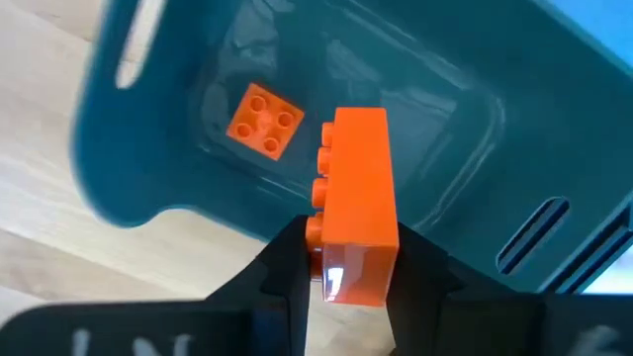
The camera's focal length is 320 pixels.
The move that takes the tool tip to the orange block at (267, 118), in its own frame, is 35 millimetres left, 26 millimetres up and 73 millimetres forward.
